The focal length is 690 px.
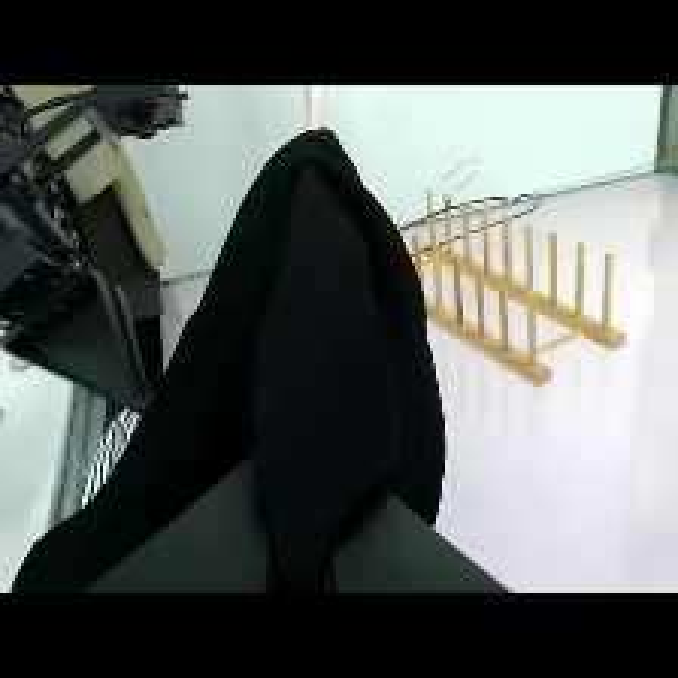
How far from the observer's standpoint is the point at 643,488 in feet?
1.914

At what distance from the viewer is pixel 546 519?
57.1cm

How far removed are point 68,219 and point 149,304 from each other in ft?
0.548

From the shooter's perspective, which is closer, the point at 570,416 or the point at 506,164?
the point at 570,416

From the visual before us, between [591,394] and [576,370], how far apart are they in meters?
0.048

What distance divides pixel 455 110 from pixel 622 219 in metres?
0.313

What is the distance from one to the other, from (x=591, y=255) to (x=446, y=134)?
0.328m

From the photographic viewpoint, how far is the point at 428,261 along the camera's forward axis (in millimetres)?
1012

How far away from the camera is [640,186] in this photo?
1175 mm

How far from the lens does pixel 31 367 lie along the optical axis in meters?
0.947

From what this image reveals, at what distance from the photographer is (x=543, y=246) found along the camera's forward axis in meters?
1.025

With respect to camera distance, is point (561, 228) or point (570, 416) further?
point (561, 228)

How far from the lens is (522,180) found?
120.5 centimetres

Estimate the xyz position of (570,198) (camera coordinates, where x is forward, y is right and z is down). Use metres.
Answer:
(1.182, 0.469, -0.302)

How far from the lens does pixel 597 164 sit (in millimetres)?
1216

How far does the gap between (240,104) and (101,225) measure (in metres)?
0.285

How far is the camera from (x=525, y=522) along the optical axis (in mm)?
572

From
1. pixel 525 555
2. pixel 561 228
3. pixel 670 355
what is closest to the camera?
pixel 525 555

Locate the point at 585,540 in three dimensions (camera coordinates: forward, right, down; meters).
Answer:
(0.545, 0.228, 0.129)

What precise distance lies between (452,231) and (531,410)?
1.597 ft

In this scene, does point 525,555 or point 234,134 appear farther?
point 234,134

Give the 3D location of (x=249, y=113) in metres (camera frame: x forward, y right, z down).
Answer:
(1.080, -0.069, -0.408)

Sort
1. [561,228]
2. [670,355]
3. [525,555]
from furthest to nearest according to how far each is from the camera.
[561,228], [670,355], [525,555]
